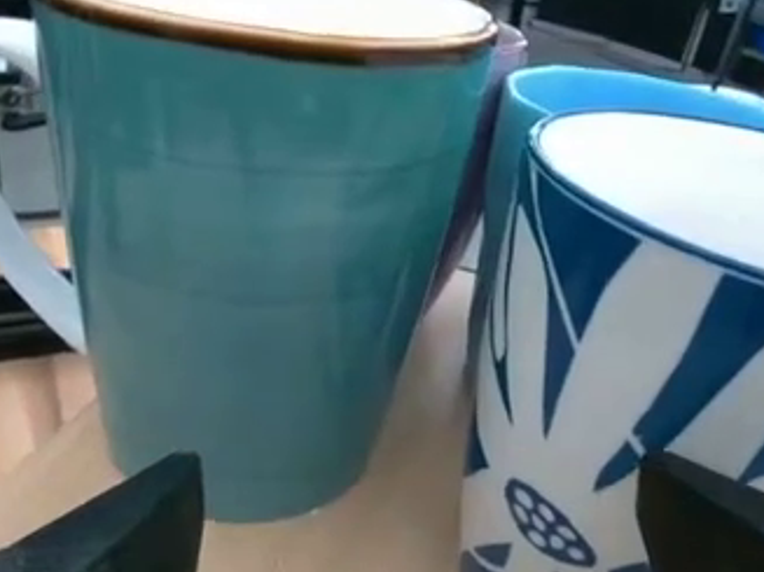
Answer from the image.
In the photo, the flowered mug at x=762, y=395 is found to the right of the gripper.
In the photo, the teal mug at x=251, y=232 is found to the left of the gripper.
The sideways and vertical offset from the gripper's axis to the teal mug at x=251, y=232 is 0.032m to the left and 0.025m up.
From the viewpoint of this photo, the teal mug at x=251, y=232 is 0.148m away.
